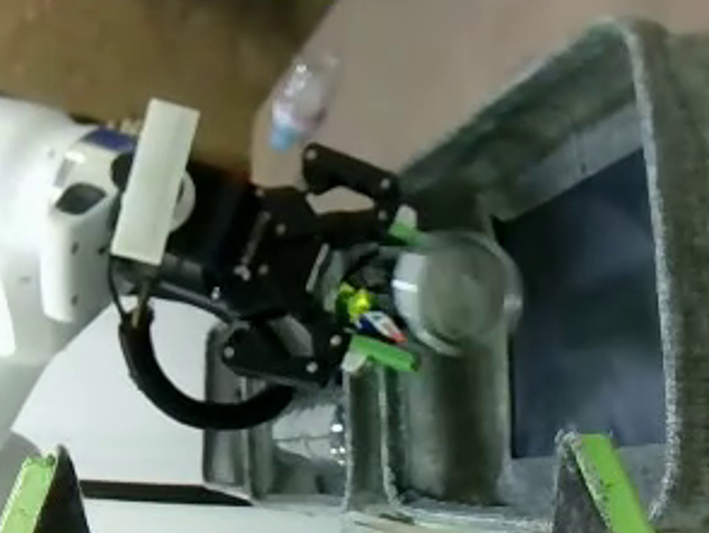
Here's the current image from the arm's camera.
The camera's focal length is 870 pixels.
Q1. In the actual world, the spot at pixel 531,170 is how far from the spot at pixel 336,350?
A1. 7.1 inches

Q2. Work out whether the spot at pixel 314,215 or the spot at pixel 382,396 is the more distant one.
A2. the spot at pixel 382,396

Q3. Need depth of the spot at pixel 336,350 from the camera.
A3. 18.7 inches

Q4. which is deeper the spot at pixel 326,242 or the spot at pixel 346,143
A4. the spot at pixel 346,143

